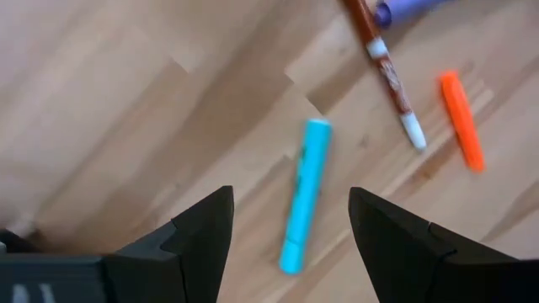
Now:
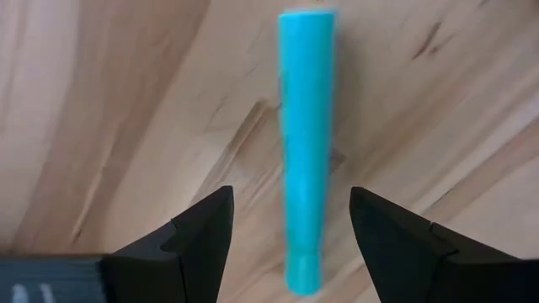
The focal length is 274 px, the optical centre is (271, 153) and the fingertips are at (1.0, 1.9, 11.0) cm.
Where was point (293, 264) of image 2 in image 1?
[287, 252]
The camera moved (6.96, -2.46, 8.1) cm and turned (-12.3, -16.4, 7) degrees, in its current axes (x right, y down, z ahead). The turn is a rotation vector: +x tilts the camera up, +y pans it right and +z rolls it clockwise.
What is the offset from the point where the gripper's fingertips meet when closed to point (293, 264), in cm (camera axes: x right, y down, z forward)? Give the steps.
Match in image 1: (287, 252)
Lens distortion: small
Without the rotation = (287, 252) rotated by (12.3, 16.4, -7) degrees = (375, 186)
Disparity in x = 375 - 293 = 82 px
Pixels from centre = 375 - 271 = 104 px
Depth = (focal length × move right - pixels from centre × move ahead) / disparity = (274 × 6.96 - 104 × 8.1) / 82 = (1907.04 - 842.4) / 82 = 1064.64 / 82 = 13.0 cm
Right of the camera = (x - centre x) × depth / focal length = (293 - 271) × 13.0 / 274 = 1.0 cm
Down from the camera = (y - centre y) × depth / focal length = (264 - 153) × 13.0 / 274 = 5.3 cm
From the fingertips = (right, down, depth) - fingertips = (1.0, 5.3, 13.0) - (1.0, 1.9, 11.0) = (0.0, 3.4, 2.0) cm
Is that point where the fingertips would close? no
